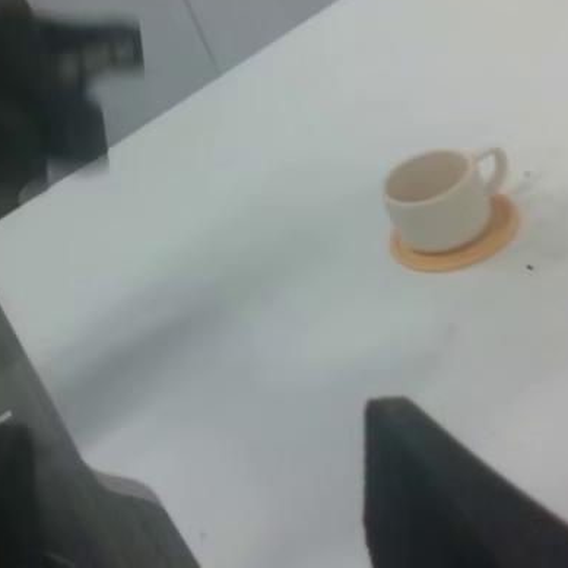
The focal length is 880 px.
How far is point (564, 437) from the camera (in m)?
0.37
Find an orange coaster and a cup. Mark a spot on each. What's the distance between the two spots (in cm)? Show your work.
Orange coaster: at (504, 225), depth ≈ 48.7 cm
Cup: at (438, 196), depth ≈ 46.8 cm
Gap in the image plane ≈ 4.4 cm
Depth gap = 48.7 - 46.8 = 1.9 cm
Straight-line distance = sqrt(gap in the image plane^2 + depth gap^2) = sqrt(4.4^2 + 1.9^2) = 4.8 cm
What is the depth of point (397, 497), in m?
0.10
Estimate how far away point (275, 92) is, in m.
0.75
